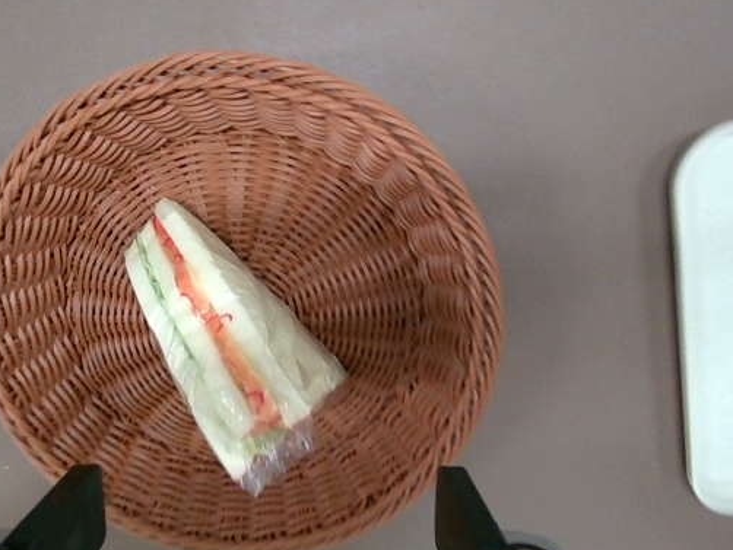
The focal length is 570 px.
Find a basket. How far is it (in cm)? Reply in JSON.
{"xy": [386, 228], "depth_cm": 33.5}
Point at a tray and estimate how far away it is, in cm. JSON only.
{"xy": [727, 314], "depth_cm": 35.8}
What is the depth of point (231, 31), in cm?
31.6
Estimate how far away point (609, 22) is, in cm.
31.3
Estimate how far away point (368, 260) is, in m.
0.34
